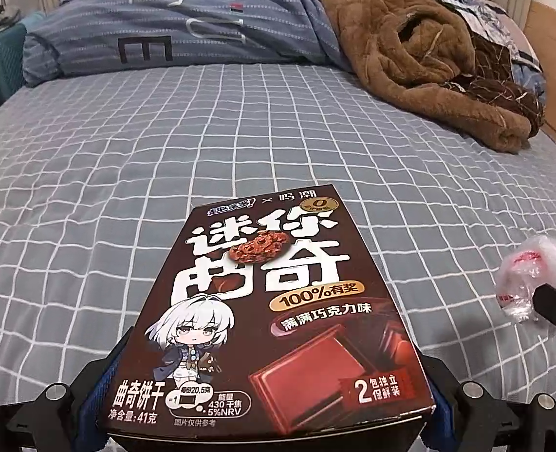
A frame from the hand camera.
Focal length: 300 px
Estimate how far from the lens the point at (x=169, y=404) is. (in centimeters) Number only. 6.8
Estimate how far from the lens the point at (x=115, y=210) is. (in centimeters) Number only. 29.5
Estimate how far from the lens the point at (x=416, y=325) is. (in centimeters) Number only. 23.4
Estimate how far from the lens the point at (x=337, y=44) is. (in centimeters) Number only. 71.3
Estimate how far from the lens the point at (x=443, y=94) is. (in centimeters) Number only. 56.7
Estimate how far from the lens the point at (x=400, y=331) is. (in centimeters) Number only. 8.5
